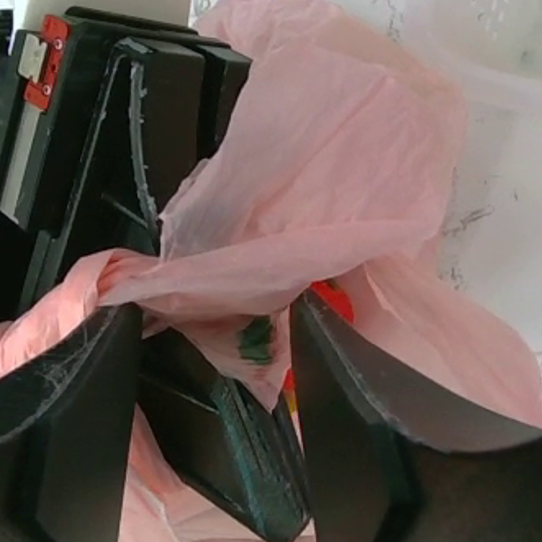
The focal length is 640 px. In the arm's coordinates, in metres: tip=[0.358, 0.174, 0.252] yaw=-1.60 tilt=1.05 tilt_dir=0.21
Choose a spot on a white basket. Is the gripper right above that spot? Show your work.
White basket: at (539, 7)
Going straight down, the gripper lands at: (374, 301)
Gap right in the image ~ 0.096 m
Gap up in the image ~ 0.158 m
Image right, in the arm's axes = (cos(yaw), sin(yaw)) = (cos(-1.60), sin(-1.60)) = (-0.029, -1.000)
Image up, in the arm's axes = (-sin(yaw), cos(yaw)) = (1.000, -0.029)
Move = gap right * image right + gap up * image up = 0.096 * (-0.029, -1.000) + 0.158 * (1.000, -0.029) = (0.155, -0.101) m
New position = tip + move = (0.358, 0.174) + (0.155, -0.101) = (0.513, 0.073) m
Length of the move = sqrt(0.155**2 + (-0.101)**2) = 0.185 m
Lined up (within 0.02 m)? 0.185 >= 0.02, so no
